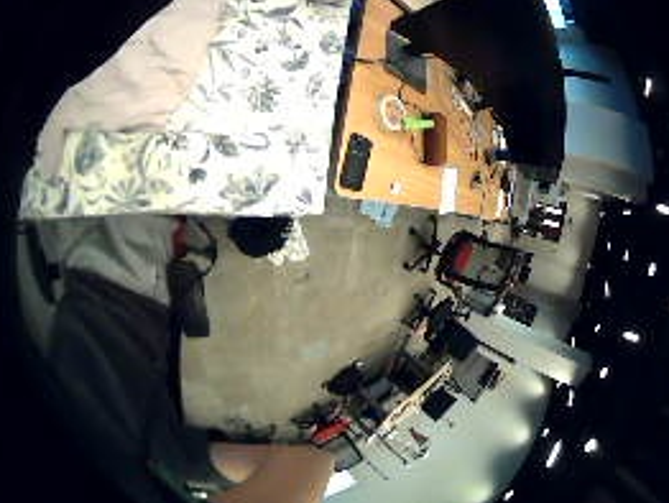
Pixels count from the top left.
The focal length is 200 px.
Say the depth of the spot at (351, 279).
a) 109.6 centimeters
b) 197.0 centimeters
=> b
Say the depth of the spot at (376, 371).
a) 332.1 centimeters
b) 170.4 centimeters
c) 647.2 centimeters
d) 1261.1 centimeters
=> a
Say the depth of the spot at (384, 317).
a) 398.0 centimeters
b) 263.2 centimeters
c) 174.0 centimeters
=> b
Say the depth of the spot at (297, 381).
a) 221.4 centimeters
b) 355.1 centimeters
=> a
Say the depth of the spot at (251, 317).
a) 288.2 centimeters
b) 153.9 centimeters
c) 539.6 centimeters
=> b
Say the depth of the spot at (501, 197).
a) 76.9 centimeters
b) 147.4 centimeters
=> b
